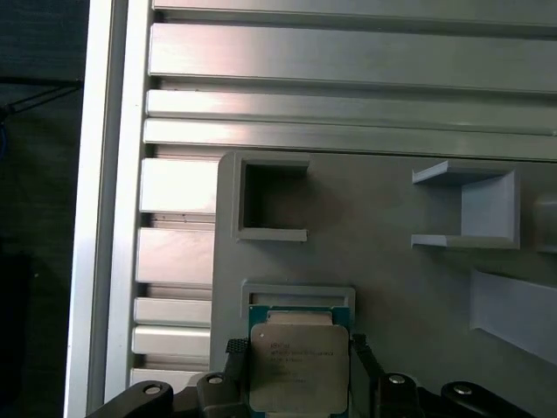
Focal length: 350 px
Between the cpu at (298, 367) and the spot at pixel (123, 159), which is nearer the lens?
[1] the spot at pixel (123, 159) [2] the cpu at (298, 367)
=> 2
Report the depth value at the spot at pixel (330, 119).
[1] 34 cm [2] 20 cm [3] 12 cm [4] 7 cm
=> 2
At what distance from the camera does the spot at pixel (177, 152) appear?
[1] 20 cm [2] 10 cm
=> 1
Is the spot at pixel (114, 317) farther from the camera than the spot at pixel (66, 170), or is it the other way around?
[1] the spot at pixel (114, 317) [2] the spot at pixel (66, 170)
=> 2
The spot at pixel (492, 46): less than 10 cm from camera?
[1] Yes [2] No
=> 2
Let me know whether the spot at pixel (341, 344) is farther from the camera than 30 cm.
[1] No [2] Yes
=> 1
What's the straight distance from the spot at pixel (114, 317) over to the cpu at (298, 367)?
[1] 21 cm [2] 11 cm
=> 2
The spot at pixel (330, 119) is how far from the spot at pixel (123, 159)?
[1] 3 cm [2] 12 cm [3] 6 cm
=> 2
